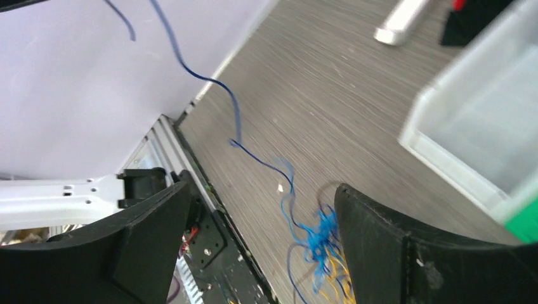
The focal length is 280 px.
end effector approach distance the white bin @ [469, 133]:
12.7 centimetres.
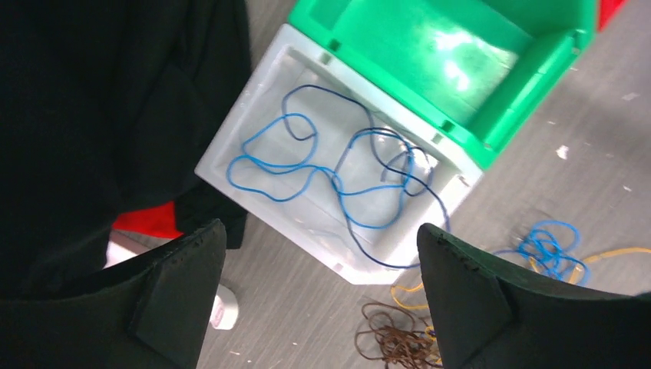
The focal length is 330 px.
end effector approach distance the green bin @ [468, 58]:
17.4 centimetres.
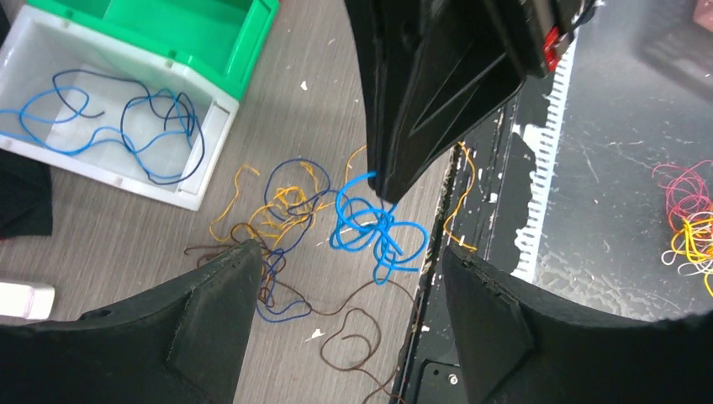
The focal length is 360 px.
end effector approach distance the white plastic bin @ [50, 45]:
23.9 centimetres.
